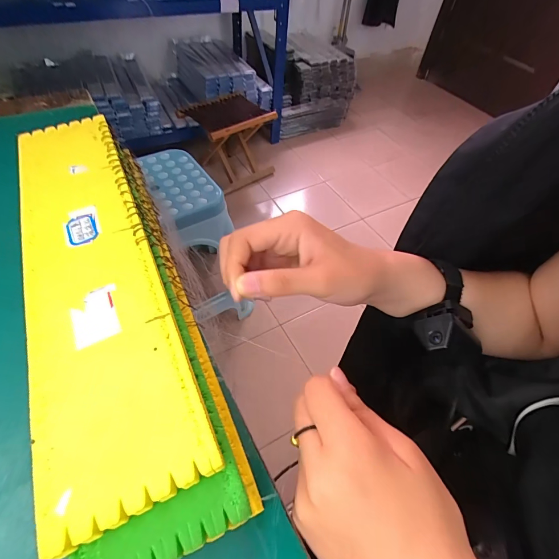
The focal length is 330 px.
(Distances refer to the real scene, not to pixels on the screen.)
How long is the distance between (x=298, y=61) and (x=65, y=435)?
84.78 inches

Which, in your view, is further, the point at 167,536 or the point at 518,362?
the point at 518,362

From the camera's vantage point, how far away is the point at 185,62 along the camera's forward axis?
1598 mm

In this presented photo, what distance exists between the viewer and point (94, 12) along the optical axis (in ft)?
3.542

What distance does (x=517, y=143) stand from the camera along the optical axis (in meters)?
0.215

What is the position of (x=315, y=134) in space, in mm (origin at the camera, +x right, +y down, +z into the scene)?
(226, -905, 2039)

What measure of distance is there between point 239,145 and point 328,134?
68.3 centimetres

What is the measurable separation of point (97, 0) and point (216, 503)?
1.504 metres

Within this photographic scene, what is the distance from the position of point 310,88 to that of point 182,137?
0.867 m

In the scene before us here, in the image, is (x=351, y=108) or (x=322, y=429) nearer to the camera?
(x=322, y=429)

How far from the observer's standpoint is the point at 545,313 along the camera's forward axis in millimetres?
305

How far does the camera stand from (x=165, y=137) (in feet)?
5.104

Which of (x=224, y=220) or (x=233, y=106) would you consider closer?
(x=224, y=220)

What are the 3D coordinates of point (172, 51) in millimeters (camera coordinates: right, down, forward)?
(-533, -1133, 1617)

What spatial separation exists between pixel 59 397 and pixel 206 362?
85 millimetres

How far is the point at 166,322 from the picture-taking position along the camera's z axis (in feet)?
0.642

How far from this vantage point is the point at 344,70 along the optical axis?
6.567 ft

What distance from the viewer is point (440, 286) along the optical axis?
0.283m

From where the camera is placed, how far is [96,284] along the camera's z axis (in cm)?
21.0

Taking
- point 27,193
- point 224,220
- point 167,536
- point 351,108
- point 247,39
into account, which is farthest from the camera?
point 351,108

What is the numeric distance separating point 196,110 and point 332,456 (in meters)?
1.563

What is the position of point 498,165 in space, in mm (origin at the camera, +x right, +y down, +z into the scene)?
(154, -80, 231)

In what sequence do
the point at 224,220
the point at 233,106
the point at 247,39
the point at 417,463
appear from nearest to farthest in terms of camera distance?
the point at 417,463 → the point at 224,220 → the point at 233,106 → the point at 247,39
